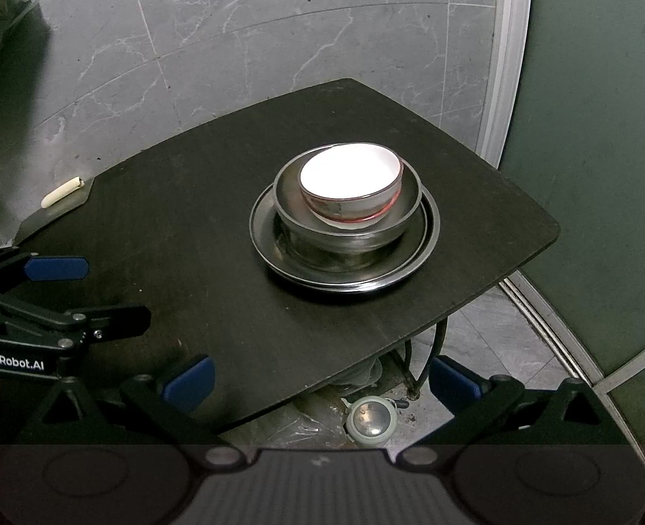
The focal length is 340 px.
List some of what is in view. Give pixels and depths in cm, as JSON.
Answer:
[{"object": "steel bowl", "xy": [349, 230], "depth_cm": 26.2}, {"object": "white bowl", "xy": [350, 184], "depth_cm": 26.5}, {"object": "dark table", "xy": [182, 243], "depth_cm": 33.8}]

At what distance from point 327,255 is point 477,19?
758 millimetres

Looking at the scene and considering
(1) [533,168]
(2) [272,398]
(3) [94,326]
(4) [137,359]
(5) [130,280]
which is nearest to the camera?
(3) [94,326]

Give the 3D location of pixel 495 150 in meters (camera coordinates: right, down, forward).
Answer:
(0.539, -0.361, 0.925)

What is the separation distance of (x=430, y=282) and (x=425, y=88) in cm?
60.8

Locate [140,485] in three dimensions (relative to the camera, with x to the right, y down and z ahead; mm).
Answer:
(-31, 37, 42)

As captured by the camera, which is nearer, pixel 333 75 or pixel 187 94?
pixel 187 94

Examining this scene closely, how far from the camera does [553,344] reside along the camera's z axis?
0.91 metres

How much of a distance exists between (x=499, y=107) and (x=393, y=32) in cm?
44.2

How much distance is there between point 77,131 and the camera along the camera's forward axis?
39.6 cm

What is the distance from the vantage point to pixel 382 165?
274mm

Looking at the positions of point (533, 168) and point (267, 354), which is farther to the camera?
point (533, 168)

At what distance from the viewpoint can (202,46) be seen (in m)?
0.42

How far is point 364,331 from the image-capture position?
26.5 cm

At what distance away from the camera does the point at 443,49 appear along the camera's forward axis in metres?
0.63

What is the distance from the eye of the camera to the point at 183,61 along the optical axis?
0.42 metres

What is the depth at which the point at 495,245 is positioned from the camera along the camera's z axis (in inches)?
12.11

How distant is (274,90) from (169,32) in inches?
8.59
